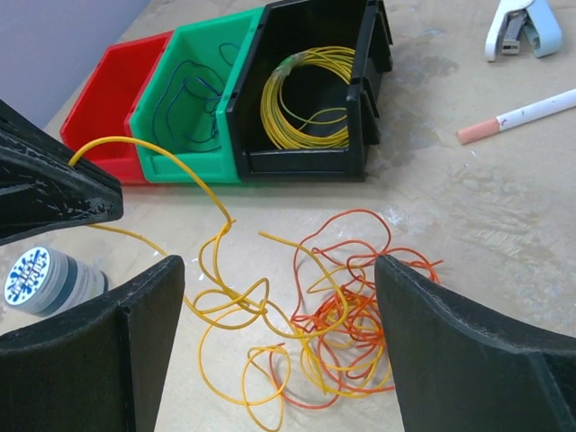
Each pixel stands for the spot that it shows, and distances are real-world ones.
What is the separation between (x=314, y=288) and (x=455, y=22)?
302 millimetres

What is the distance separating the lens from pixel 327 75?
16.52 inches

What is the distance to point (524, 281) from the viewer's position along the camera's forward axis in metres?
0.261

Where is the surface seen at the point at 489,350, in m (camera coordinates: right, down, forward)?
(0.035, 0.023, 0.068)

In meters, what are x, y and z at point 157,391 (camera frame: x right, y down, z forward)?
(-0.040, 0.054, 0.117)

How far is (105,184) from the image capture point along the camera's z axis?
163mm

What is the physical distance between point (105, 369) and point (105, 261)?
391mm

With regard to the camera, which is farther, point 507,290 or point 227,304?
point 227,304

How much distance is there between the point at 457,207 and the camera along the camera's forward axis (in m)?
0.304

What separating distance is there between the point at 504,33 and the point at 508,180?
139 mm

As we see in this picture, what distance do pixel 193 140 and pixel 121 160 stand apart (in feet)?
0.274

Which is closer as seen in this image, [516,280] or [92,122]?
[516,280]

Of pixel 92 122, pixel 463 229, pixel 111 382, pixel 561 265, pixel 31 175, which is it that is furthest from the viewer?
pixel 92 122

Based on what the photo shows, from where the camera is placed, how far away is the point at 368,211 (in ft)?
1.095

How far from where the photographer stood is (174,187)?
44.8 cm

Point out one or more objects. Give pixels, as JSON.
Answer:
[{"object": "single yellow strand", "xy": [187, 167]}, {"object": "black bin", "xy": [371, 81]}]

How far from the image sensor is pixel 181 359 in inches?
13.26

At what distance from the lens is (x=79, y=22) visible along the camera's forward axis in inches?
27.07
